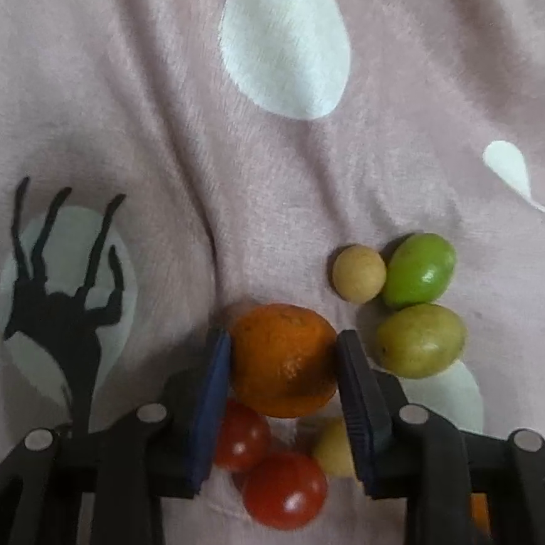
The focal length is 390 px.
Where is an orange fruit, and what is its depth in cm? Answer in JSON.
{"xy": [284, 345], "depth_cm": 11.3}
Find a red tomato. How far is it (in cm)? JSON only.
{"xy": [287, 487], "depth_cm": 11.4}
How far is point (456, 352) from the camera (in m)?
0.159
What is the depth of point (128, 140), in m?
0.121
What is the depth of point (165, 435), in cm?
7.2
